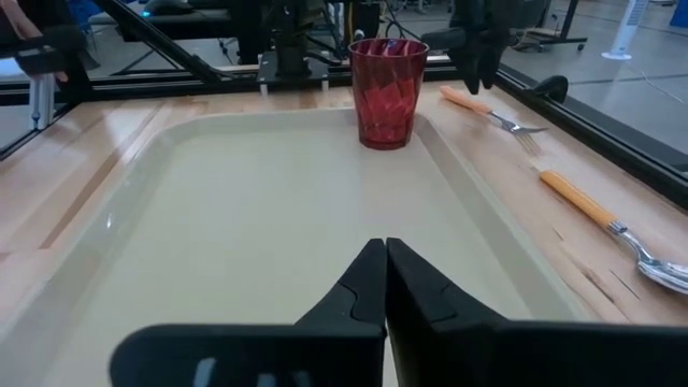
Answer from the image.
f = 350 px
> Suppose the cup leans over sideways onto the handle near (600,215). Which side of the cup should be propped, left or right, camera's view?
right
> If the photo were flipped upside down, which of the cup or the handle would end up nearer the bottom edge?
the cup
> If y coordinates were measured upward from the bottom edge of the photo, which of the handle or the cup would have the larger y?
the cup
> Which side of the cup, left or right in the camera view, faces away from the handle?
left
